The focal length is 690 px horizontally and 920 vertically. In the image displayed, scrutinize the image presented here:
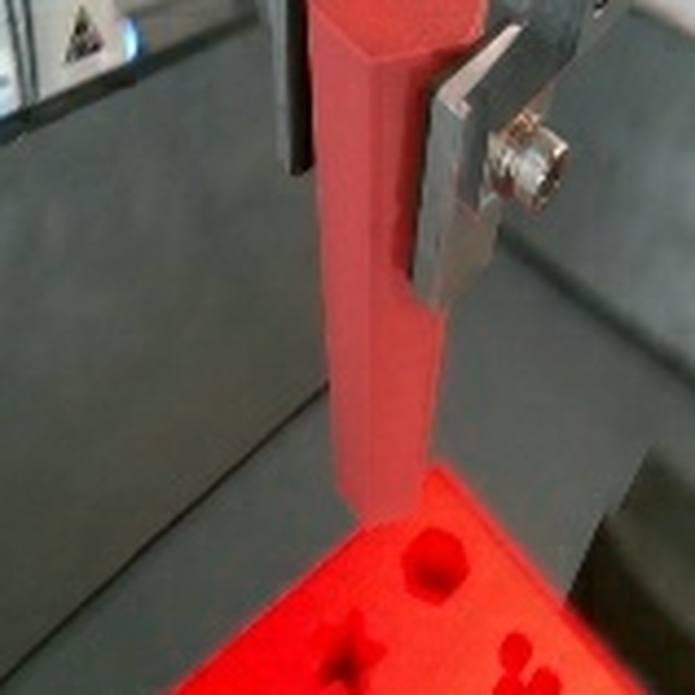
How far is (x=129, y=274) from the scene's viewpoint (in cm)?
44.6

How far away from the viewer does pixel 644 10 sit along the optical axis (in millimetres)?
637

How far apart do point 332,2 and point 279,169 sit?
16.16 inches

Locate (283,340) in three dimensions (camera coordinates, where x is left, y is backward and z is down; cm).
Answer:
(4.8, -51.4, -0.4)

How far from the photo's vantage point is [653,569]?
0.469 metres

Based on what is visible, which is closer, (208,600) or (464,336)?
(208,600)

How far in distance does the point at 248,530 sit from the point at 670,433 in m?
0.338

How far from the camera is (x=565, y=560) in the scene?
0.475 meters

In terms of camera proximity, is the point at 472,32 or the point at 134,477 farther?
the point at 134,477

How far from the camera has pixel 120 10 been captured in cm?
91.5

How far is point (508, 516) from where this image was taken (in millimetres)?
491

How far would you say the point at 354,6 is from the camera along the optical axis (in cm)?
11.6

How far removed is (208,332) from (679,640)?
0.327m

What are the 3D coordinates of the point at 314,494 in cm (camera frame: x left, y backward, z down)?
(2.3, -48.6, 7.8)

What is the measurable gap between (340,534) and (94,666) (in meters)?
0.166

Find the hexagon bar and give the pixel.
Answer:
[371, 213]

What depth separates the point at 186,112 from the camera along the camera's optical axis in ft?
1.563

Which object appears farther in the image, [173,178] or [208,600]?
[173,178]
